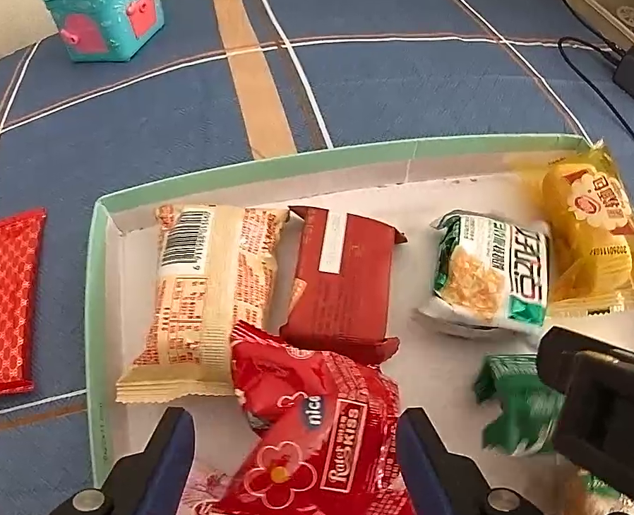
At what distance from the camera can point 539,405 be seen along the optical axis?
0.14 metres

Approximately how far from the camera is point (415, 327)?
0.20 meters

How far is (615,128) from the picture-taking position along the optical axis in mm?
292

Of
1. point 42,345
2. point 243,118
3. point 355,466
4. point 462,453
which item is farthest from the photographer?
point 243,118

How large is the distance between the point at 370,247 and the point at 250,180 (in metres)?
0.07

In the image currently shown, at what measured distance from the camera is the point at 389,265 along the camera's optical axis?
0.19 m

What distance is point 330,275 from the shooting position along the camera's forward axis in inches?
7.17

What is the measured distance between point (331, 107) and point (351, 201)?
79 mm

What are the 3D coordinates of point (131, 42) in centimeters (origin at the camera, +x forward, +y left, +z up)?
(30.6, 14.9, 18.3)

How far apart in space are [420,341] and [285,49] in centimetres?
23.7

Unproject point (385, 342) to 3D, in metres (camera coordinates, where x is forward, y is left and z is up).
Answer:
(0.170, -0.027, -0.034)

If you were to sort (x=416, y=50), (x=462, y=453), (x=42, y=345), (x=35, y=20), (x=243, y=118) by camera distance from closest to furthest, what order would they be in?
(x=462, y=453) < (x=42, y=345) < (x=243, y=118) < (x=416, y=50) < (x=35, y=20)

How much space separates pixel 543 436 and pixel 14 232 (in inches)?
11.73

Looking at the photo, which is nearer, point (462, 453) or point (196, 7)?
point (462, 453)

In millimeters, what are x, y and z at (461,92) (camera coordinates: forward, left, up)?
(289, -105, 121)

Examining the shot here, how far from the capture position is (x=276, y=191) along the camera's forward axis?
22.3cm

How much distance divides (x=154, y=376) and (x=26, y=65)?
1.195 feet

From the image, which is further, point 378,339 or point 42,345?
point 42,345

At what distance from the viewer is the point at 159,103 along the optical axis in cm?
27.5

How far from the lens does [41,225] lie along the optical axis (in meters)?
0.22

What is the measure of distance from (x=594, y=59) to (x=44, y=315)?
51.9cm

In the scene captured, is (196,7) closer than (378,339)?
No

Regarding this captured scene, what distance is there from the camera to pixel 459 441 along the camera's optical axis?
0.562ft
